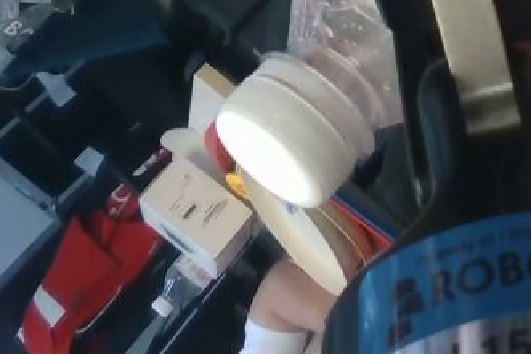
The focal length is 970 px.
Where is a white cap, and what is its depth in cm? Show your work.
Pixel: (289, 127)
Opposite edges: (241, 85), (345, 178)
Size in pixels = sqrt((345 - 241)^2 + (178 - 85)^2) = 140 px
Actual size: about 3.2 cm
Distance from the camera = focal length * actual size / size in pixels = 970 * 3.2 / 140 = 22.2 cm
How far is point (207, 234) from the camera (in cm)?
142.3
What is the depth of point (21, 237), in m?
4.375
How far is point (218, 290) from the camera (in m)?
4.297
